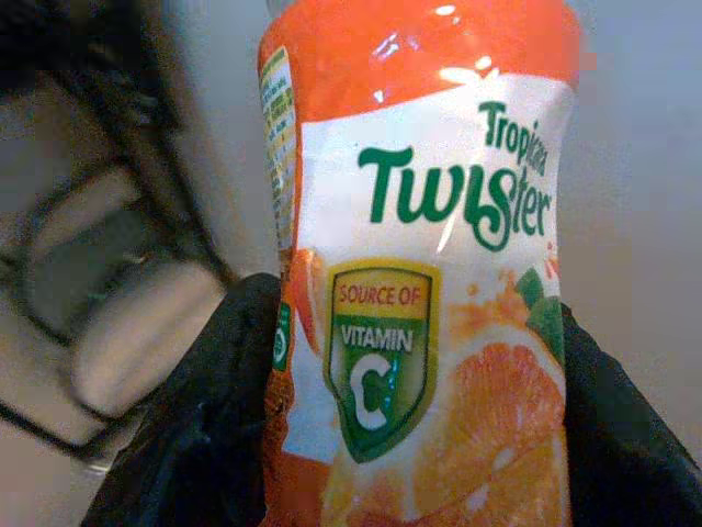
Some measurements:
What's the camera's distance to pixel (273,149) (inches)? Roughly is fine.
3 inches
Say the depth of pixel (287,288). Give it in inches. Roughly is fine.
3 inches
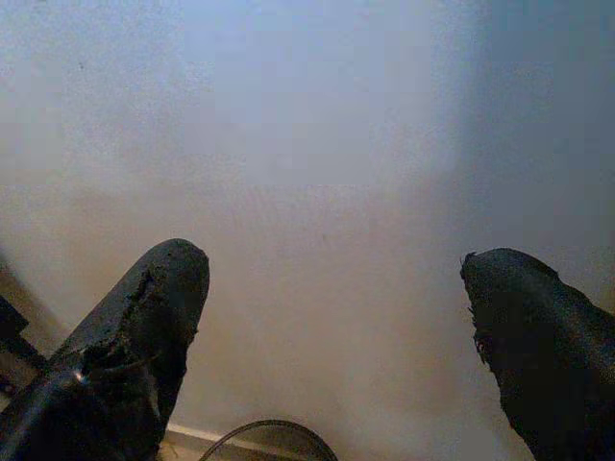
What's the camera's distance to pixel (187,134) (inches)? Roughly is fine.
13 inches
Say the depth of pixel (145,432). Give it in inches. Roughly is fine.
3 inches
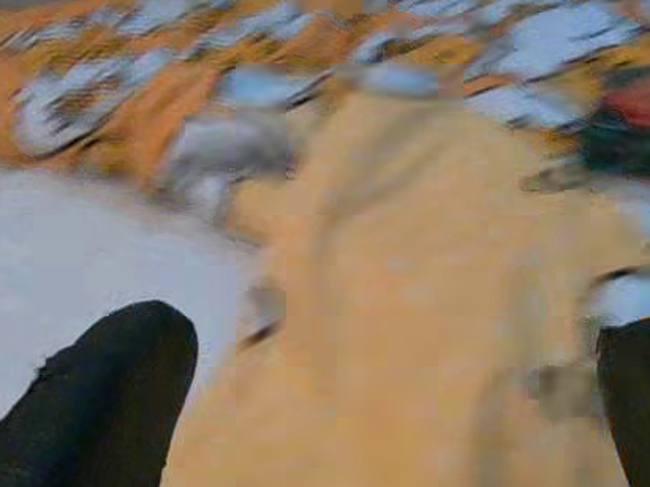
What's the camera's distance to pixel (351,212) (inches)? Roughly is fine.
14 inches
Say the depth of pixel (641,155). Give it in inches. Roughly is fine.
17 inches
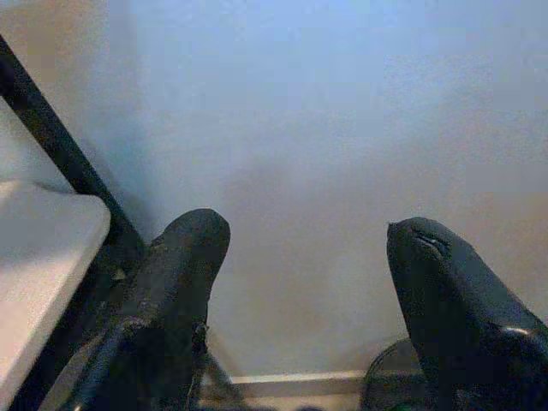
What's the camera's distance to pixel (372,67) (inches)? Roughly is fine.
12 inches
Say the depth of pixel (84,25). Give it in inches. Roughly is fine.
11 inches
